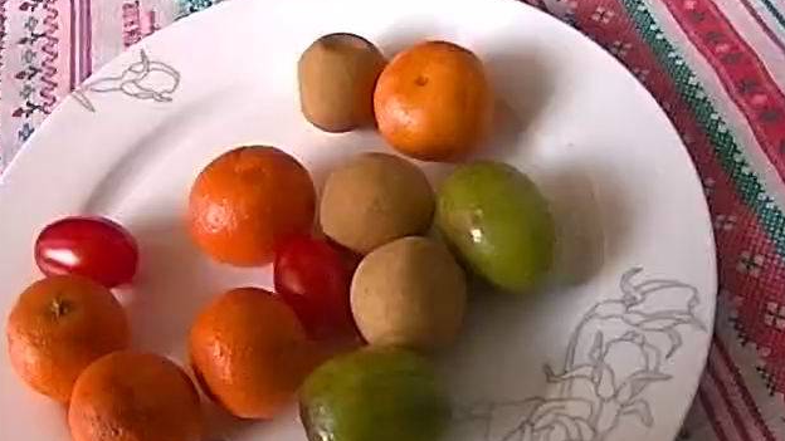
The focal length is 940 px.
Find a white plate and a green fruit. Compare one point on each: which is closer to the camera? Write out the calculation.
White plate: pixel (573, 385), depth ≈ 21.1 cm
Green fruit: pixel (370, 407), depth ≈ 18.8 cm
Depths: 18.8 < 21.1
Answer: green fruit
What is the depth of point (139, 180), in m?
0.26
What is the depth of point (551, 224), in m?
0.22
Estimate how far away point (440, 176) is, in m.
0.25
